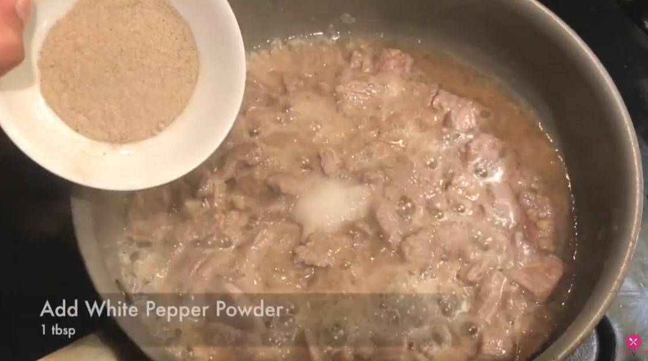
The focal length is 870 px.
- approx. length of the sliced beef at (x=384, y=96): 53 mm
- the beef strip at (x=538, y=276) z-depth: 423 mm
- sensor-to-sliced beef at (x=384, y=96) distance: 464 mm
